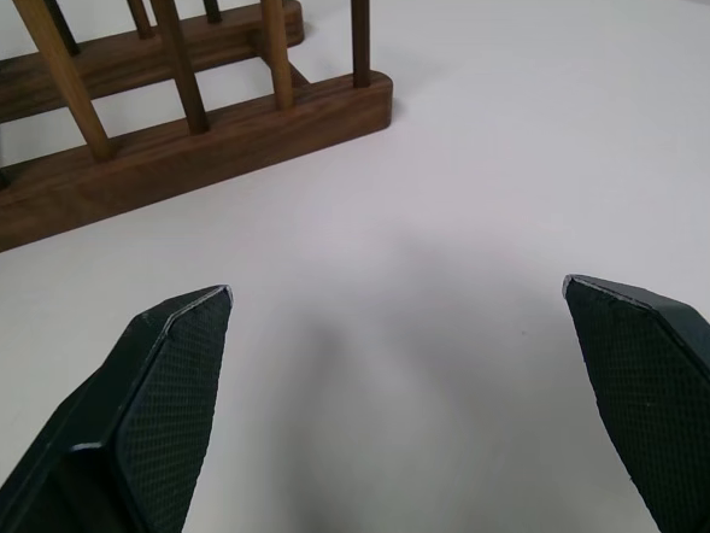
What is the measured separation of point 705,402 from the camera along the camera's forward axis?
62mm

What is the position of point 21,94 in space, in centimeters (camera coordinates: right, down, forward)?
(-17.2, -8.8, 24.1)

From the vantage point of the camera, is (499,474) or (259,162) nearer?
(499,474)

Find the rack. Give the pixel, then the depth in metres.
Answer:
(153, 128), 0.198 metres

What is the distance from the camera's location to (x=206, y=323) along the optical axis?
89 mm

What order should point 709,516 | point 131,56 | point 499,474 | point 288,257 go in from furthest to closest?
point 131,56
point 288,257
point 499,474
point 709,516

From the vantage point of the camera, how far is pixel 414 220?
0.579 ft

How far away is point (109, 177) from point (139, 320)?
0.421 ft

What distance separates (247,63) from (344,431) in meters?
0.234

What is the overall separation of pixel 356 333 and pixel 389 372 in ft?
0.054

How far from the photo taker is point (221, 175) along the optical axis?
0.654ft

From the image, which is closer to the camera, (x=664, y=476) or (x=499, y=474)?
(x=664, y=476)

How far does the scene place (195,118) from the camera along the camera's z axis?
0.185 meters

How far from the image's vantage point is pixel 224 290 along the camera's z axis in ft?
0.331

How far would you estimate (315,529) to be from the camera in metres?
0.109

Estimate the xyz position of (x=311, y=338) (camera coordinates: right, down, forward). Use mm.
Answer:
(-13, 22, 144)

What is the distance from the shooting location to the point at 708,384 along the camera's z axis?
0.204 ft

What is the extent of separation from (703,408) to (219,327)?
81 millimetres
